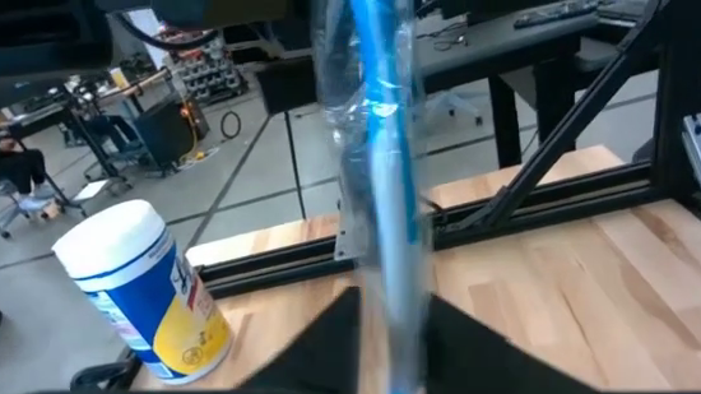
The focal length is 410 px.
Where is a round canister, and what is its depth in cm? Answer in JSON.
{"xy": [148, 292], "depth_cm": 44.7}
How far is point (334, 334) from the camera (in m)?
0.077
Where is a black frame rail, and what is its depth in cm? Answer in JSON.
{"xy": [549, 191], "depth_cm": 63.5}
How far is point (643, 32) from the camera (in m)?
0.468
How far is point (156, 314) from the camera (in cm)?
46.1
